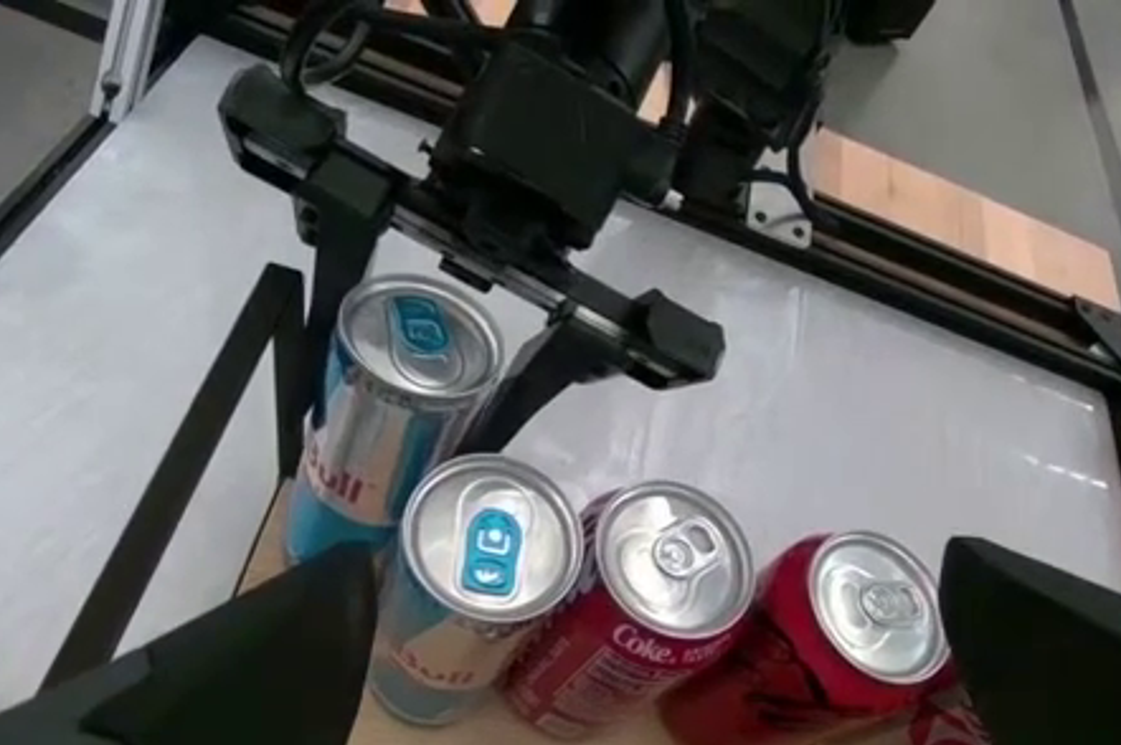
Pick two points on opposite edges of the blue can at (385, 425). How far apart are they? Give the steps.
True size ≈ 4.4 cm
Opposite edges: (315, 406), (454, 444)
Size in the image = √((454 − 315)² + (444 − 406)²) = 144 px
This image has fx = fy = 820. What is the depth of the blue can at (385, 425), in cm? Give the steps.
Distance from the camera = focal length × true size ÷ size in the image = 820 × 4.4 ÷ 144 = 25.1 cm
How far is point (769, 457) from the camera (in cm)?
51.0
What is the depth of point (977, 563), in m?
0.10
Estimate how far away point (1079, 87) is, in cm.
308.2
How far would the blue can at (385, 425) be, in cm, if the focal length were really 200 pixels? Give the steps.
Distance from the camera = focal length × true size ÷ size in the image = 200 × 4.4 ÷ 144 = 6.1 cm
